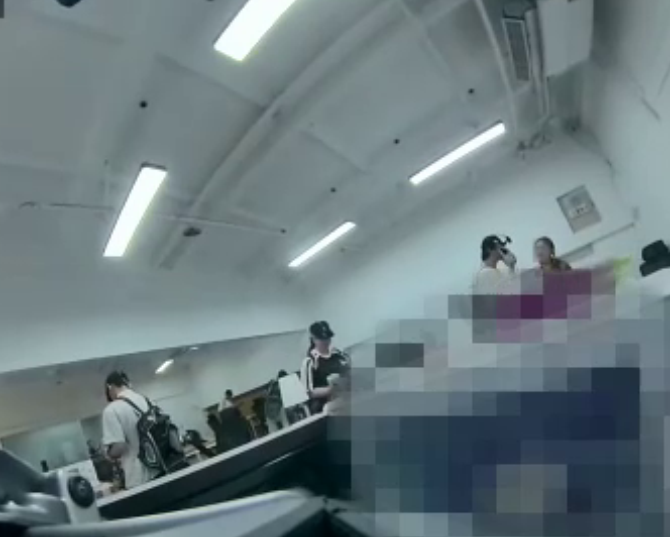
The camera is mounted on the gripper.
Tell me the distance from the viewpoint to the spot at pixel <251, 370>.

4807 mm.

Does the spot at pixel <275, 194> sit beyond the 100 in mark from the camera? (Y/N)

Y.

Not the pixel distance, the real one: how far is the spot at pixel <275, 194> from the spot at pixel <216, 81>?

1642 mm.

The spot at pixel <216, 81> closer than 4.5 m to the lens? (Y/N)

Y.

